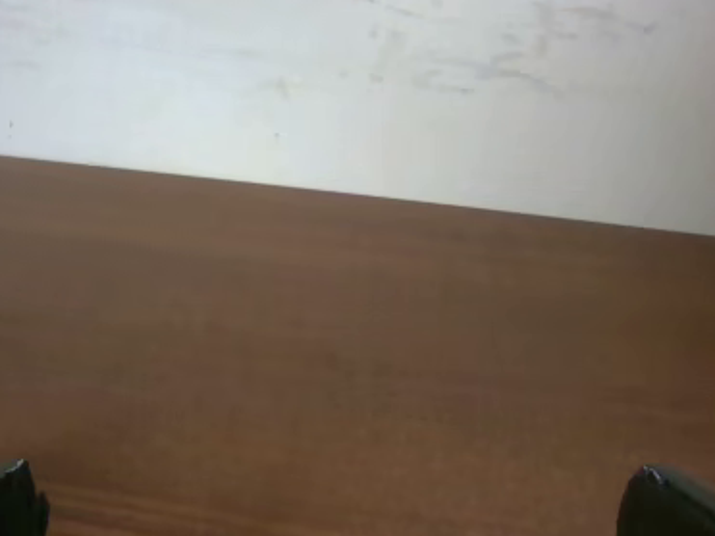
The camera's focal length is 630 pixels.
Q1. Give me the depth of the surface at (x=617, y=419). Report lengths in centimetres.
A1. Approx. 38.2 cm

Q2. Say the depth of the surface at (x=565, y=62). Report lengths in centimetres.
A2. Approx. 56.8 cm

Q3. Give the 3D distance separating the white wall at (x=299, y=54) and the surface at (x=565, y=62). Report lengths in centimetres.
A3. Approx. 24.0 cm

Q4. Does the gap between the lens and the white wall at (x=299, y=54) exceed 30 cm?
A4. Yes

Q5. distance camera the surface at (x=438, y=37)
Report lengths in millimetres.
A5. Approx. 559 mm

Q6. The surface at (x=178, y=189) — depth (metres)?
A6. Approx. 0.595 m

